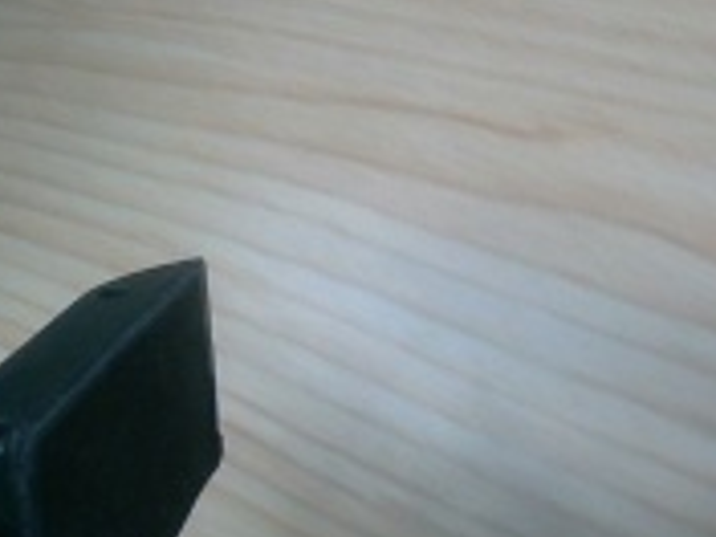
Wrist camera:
[INFO] farther from camera (the surface at (563, 258) vs the surface at (604, 2)): The surface at (604, 2)
[INFO] depth to the surface at (335, 498): 13.2 centimeters
[INFO] camera depth of the surface at (360, 54): 18.6 centimeters
